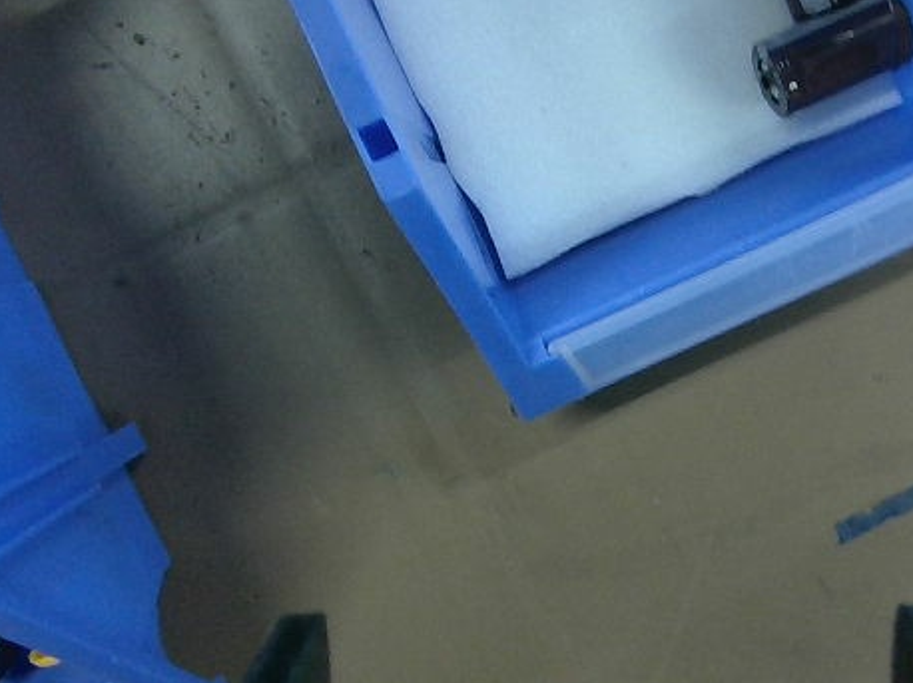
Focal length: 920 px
Question: What would you say the width of the black cylinder at pixel <828, 52> is, in millimeters? Number only.
Answer: 29

Question: Tell me how far into the scene the black cylinder at pixel <828, 52> sits, measured from the camera. Use millimeters. Number only.
Answer: 346

